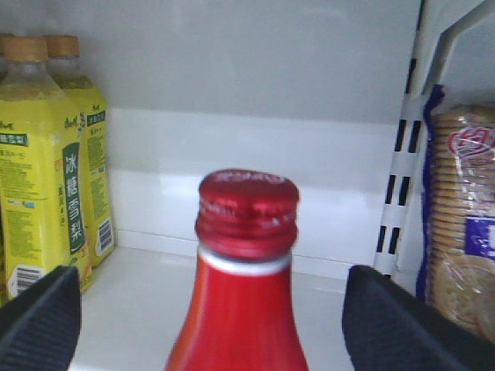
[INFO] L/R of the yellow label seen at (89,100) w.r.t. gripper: left
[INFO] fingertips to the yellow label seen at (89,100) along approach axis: 11.9 in
